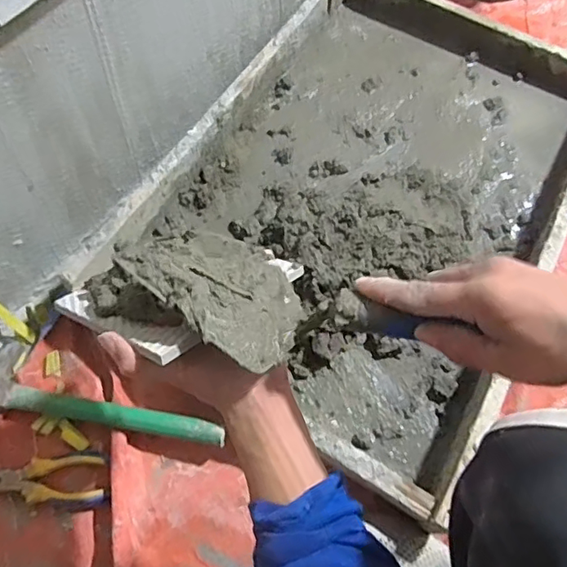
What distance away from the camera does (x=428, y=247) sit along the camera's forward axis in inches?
27.76

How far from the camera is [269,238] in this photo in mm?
747

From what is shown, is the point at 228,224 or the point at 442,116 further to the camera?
the point at 442,116

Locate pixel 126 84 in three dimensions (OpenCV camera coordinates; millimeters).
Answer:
(-203, -257, 657)

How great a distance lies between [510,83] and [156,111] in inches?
24.14

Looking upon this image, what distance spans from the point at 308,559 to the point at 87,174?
1.801 feet

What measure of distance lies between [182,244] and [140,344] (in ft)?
0.352

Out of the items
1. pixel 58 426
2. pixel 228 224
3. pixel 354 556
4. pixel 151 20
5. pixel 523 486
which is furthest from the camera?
pixel 228 224

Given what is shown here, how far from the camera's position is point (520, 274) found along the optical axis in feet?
1.020

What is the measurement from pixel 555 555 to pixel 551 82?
34.39 inches

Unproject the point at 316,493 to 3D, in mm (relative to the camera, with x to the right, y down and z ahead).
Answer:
(22, 136, 366)

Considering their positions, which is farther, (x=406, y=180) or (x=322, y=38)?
(x=322, y=38)

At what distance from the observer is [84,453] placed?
672 mm

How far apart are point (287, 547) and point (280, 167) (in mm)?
583

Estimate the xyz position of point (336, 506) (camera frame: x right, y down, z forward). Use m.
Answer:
(0.035, 0.145, 0.367)

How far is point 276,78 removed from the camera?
2.850ft

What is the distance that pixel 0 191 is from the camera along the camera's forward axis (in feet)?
1.923

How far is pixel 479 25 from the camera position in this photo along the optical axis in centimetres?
88.2

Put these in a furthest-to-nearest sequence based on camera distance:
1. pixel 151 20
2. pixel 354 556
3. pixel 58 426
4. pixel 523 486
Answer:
pixel 58 426
pixel 151 20
pixel 354 556
pixel 523 486

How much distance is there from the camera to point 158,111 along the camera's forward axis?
747 millimetres

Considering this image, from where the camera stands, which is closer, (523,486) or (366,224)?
(523,486)

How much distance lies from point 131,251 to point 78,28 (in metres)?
0.322

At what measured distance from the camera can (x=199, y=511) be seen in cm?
65.3
